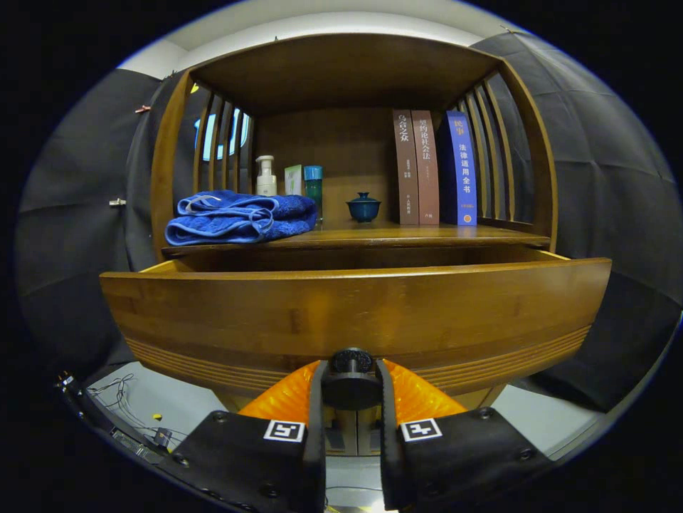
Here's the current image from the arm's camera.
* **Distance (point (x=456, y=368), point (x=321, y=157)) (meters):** 0.558
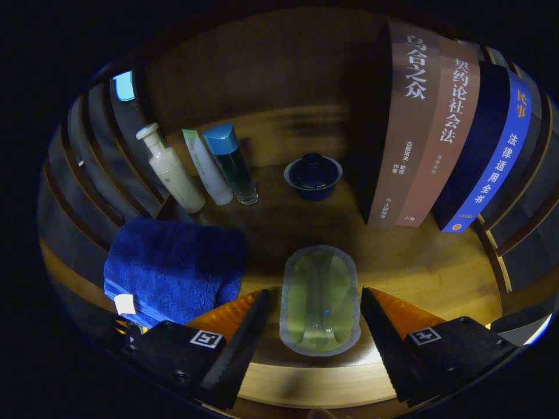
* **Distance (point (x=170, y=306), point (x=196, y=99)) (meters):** 0.315
